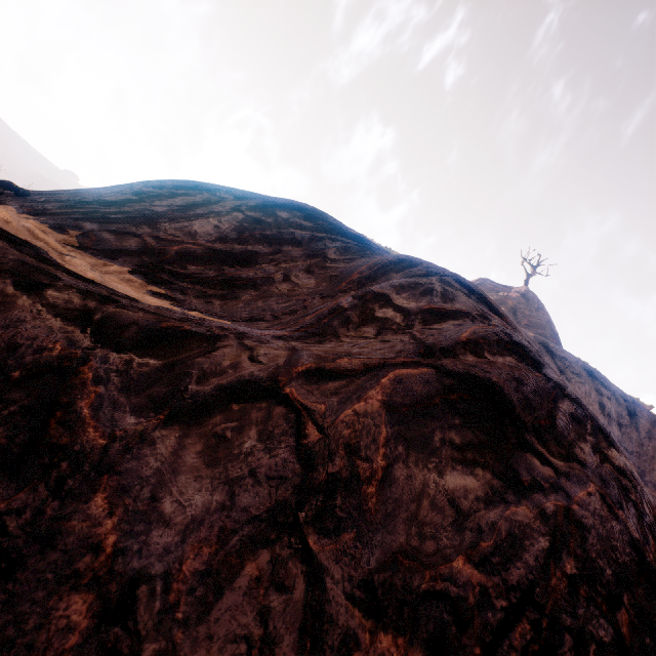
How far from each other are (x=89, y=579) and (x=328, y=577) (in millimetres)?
553

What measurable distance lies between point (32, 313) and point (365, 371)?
4.15ft

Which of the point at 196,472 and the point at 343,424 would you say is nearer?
the point at 196,472

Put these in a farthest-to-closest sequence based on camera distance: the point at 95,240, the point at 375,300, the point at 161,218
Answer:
the point at 161,218 > the point at 95,240 > the point at 375,300

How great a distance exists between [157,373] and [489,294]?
1102 inches

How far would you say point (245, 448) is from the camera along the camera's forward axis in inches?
40.3

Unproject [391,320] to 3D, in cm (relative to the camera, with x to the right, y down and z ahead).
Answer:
(41, -5, 212)

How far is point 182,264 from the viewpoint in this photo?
3273mm

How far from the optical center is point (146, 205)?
4723mm

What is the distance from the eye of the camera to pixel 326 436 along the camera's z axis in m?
1.09

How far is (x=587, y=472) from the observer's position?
1252mm

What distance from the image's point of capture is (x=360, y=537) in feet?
2.92

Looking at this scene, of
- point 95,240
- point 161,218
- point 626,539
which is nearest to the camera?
point 626,539

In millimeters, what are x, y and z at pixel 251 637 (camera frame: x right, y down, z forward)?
(-170, 689, 731)

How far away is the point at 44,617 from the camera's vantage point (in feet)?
2.28

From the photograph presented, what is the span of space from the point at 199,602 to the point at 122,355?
2.64 feet

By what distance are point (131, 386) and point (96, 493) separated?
13.1 inches

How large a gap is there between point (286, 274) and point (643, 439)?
1891 cm

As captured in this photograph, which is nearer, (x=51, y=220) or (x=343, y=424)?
(x=343, y=424)

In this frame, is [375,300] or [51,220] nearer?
[375,300]

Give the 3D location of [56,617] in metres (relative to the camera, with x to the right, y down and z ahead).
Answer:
(-0.58, 0.62, 0.70)

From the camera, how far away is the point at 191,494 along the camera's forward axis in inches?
35.8

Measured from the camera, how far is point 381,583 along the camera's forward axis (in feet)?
2.71
